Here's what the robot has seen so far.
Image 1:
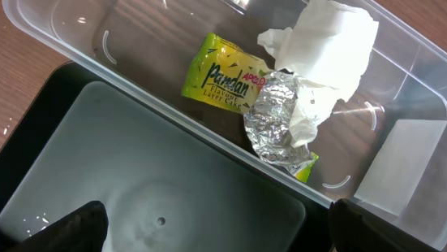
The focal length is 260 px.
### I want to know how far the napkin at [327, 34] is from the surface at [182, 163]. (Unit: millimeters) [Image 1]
162 millimeters

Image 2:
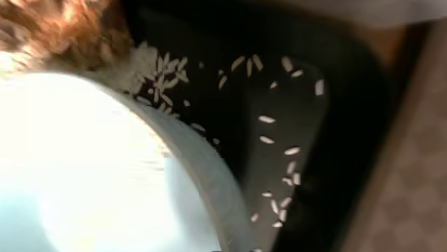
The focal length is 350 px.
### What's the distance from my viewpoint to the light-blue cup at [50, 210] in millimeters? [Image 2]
136 millimeters

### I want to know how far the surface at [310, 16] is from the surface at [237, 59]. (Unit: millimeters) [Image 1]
65 millimeters

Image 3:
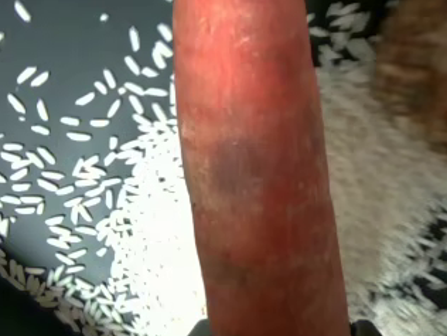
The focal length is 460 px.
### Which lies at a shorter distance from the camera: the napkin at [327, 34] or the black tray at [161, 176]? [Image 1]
the napkin

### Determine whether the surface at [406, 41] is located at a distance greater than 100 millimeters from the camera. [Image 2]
yes

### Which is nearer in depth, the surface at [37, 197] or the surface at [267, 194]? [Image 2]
the surface at [37, 197]

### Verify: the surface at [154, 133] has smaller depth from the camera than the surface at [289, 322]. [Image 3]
no

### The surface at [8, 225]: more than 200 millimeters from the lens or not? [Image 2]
no

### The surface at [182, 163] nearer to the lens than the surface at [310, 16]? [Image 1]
no

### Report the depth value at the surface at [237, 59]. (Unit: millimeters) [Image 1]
220 millimeters

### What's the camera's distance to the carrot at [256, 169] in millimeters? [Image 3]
69 millimeters

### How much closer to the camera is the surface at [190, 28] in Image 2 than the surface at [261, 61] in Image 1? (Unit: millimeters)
79 millimeters

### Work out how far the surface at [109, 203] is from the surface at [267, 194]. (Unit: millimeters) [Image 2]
68 millimeters

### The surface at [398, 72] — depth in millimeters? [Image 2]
150 millimeters

